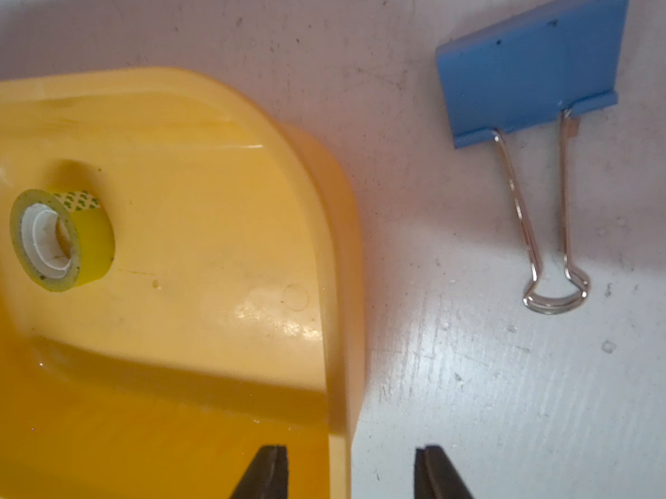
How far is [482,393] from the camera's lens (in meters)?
0.156

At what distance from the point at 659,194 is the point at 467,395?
0.330ft

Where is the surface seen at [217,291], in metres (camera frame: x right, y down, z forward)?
(-0.056, 0.019, 0.190)

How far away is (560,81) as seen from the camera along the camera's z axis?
0.365 ft

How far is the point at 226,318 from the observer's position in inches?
7.54

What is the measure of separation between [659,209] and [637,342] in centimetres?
4.6

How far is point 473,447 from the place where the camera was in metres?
0.164

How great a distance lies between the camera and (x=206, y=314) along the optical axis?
19.6cm

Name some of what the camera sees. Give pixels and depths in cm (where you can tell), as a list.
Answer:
- box (187, 327): 20.2 cm
- blue clip (533, 65): 10.9 cm
- boxed roll (63, 238)

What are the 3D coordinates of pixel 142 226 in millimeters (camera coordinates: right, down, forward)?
(-93, -11, 195)

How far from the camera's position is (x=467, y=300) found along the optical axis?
0.149 meters

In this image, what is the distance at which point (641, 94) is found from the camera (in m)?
0.114

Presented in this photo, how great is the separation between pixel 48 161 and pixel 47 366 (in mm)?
124

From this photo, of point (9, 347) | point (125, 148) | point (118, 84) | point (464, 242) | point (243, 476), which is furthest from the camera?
point (9, 347)

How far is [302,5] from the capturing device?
14.5 cm

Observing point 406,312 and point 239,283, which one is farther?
point 239,283

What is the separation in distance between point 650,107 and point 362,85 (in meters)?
0.097

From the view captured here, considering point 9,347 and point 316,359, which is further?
point 9,347
